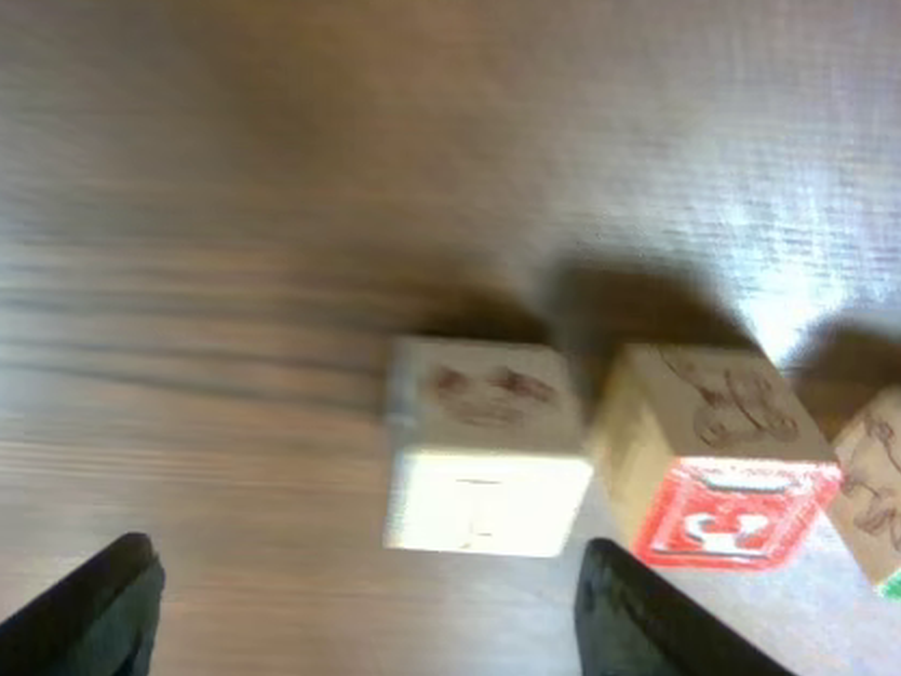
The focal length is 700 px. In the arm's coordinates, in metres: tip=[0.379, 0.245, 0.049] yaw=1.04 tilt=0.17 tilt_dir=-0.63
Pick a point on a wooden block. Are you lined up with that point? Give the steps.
Wooden block: at (491, 465)
Where the gripper would land: (369, 334)
Gap right in the picture ≈ 0.021 m
Gap up in the picture ≈ -0.005 m
Picture right, in the arm's axes = (cos(yaw), sin(yaw)) = (cos(1.04), sin(1.04)) = (0.506, 0.862)
Picture up, in the arm's axes = (-sin(yaw), cos(yaw)) = (-0.862, 0.506)
Move = gap right * picture right + gap up * picture up = 0.021 * (0.506, 0.862) + (-0.005) * (-0.862, 0.506) = (0.015, 0.016) m
New position = tip + move = (0.379, 0.245) + (0.015, 0.016) = (0.394, 0.261) m
Length of the move = sqrt(0.015^2 + 0.016^2) = 0.022 m
Lined up (within 0.02 m)? 0.022 >= 0.02, so no
